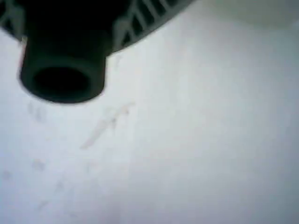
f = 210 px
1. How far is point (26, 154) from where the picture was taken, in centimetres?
22.6 centimetres
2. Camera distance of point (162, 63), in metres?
0.214 metres
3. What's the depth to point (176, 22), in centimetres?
20.7 centimetres
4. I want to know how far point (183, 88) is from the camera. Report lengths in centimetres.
22.1 centimetres
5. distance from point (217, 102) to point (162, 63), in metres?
0.072 metres
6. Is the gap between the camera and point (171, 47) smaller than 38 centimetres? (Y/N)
Y
